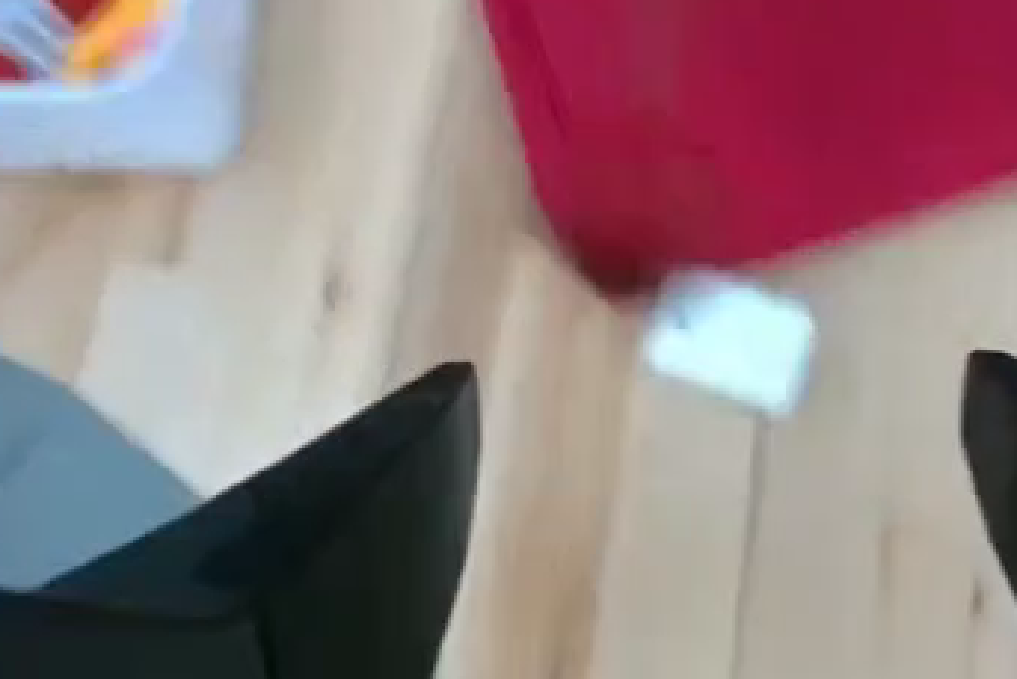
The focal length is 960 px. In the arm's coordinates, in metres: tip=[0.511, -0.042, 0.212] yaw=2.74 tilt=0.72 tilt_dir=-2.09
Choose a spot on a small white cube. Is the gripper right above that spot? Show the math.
Small white cube: pixel (730, 345)
Where the gripper would land: (595, 528)
Gap right in the image ≈ 0.045 m
Gap up in the image ≈ 0.058 m
Image right, in the arm's axes = (cos(yaw), sin(yaw)) = (cos(2.74), sin(2.74)) = (-0.920, 0.391)
Image up, in the arm's axes = (-sin(yaw), cos(yaw)) = (-0.391, -0.920)
Move = gap right · image right + gap up · image up = 0.045 · (-0.920, 0.391) + 0.058 · (-0.391, -0.920) = (-0.064, -0.036) m
Goal = tip + move = (0.511, -0.042) + (-0.064, -0.036) = (0.447, -0.078) m
Distance to move = √((-0.064)² + (-0.036)²) = 0.073 m
Lined up (within 0.02 m)? 0.073 ≥ 0.02, so no
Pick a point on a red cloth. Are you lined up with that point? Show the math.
Red cloth: pixel (796, 16)
Where the gripper would land: (595, 528)
Gap right in the image ≈ 0.071 m
Gap up in the image ≈ 0.179 m
Image right, in the arm's axes = (cos(yaw), sin(yaw)) = (cos(2.74), sin(2.74)) = (-0.920, 0.391)
Image up, in the arm's axes = (-sin(yaw), cos(yaw)) = (-0.391, -0.920)
Move = gap right · image right + gap up · image up = 0.071 · (-0.920, 0.391) + 0.179 · (-0.391, -0.920) = (-0.135, -0.137) m
Goal = tip + move = (0.511, -0.042) + (-0.135, -0.137) = (0.376, -0.179) m
Distance to move = √((-0.135)² + (-0.137)²) = 0.192 m
Lined up (within 0.02 m)? 0.192 ≥ 0.02, so no
